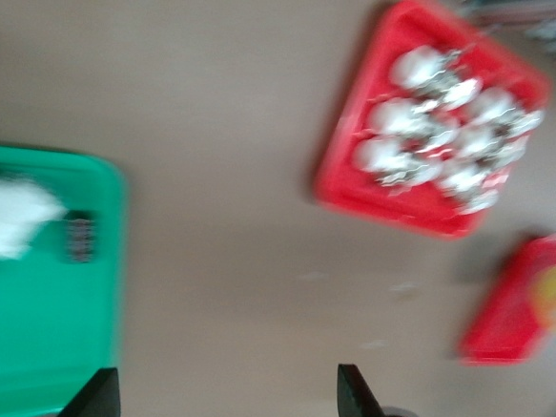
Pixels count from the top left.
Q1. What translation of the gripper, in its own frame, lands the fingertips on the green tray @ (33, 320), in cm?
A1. left by 24.9, down by 6.3, forward by 26.3

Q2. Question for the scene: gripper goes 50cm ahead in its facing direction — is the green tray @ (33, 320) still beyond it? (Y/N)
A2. N

